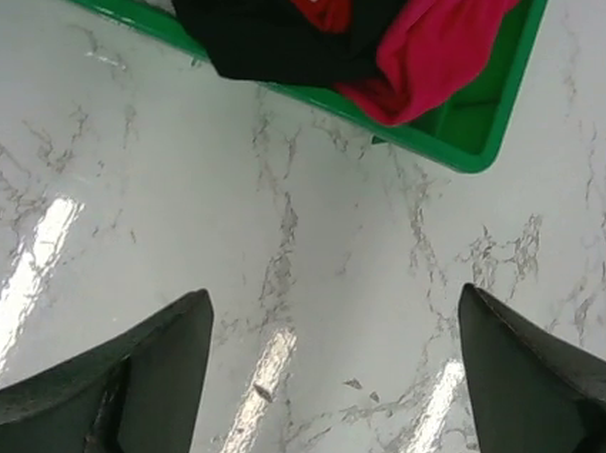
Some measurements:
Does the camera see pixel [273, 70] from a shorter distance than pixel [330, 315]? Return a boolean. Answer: true
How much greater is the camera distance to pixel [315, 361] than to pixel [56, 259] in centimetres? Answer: roughly 5.1 cm
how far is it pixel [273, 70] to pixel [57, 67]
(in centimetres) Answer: roughly 13.0 cm
